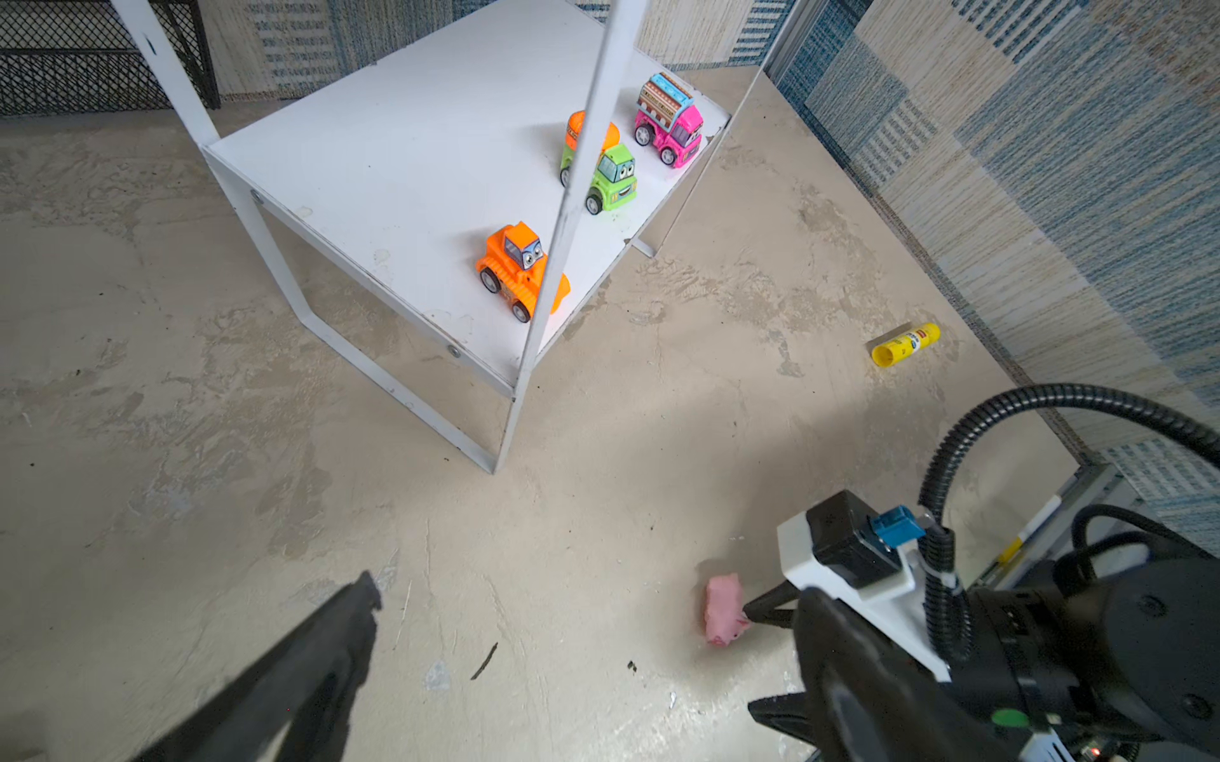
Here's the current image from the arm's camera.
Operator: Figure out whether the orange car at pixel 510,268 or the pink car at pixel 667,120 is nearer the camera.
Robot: That's the orange car.
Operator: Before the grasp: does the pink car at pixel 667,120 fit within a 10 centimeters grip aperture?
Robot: Yes.
